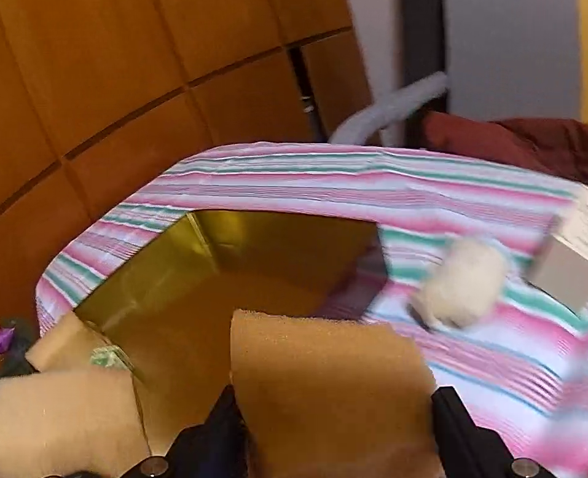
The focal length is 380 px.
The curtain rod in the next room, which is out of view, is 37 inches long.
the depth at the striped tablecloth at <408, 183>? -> I'd estimate 0.428 m.
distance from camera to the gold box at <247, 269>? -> The gold box at <247, 269> sits about 0.407 m away.
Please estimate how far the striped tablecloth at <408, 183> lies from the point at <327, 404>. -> Roughly 0.370 m.
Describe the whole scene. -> A gripper with tan, padded fingers is held over a table with a striped cloth. An open box with a shiny gold inside sits on the table, with a fluffy whitish object and part of a pale box to its right. Behind the table are brown wooden panels, a grey curved bar and some dark red fabric.
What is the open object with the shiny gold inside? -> An open box
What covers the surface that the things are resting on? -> They are on a table covered with a striped cloth in pink, white and green.
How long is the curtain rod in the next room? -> 37 inches
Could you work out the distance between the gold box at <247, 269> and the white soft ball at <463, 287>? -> It comes to 0.243 m.
